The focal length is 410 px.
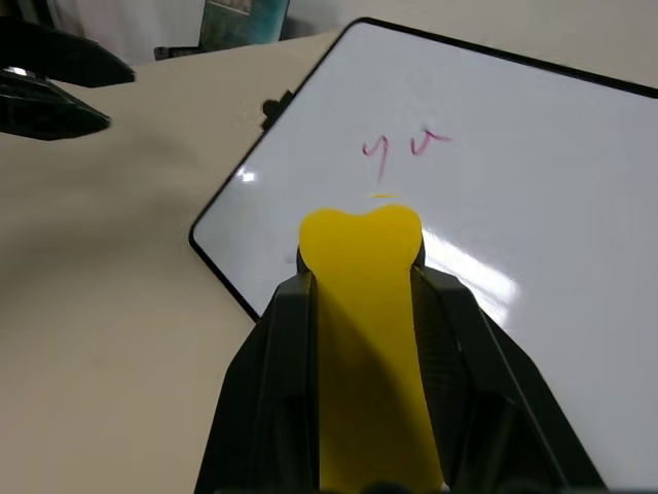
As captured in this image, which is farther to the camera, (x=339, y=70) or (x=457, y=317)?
(x=339, y=70)

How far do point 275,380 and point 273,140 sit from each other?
22.6cm

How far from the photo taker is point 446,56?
0.239m

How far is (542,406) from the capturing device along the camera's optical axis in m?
0.061

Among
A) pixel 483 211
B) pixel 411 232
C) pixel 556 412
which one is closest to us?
pixel 556 412

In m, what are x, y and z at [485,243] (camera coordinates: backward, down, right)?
(-0.182, -0.001, 0.073)

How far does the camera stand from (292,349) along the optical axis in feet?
0.223

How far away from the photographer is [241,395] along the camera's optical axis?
63 mm

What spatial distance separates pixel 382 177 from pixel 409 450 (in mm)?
156

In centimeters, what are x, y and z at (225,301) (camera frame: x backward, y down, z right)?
(-23.7, 3.2, -5.8)

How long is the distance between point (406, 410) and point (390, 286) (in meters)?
0.029

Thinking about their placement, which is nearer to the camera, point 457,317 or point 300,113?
point 457,317

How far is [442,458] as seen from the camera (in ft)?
0.243

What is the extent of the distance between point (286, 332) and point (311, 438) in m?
0.018

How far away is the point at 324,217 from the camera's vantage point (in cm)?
11.1

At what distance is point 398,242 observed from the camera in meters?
0.108

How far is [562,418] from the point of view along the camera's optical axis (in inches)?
2.38

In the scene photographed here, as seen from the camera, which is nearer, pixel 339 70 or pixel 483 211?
pixel 483 211

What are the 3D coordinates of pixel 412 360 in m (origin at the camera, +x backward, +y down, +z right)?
(-0.095, 0.027, 0.021)

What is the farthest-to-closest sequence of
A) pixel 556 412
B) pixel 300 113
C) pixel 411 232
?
pixel 300 113
pixel 411 232
pixel 556 412

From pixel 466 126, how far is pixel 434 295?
6.35 inches

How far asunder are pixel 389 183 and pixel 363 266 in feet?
0.402

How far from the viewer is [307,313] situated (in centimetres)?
7.7
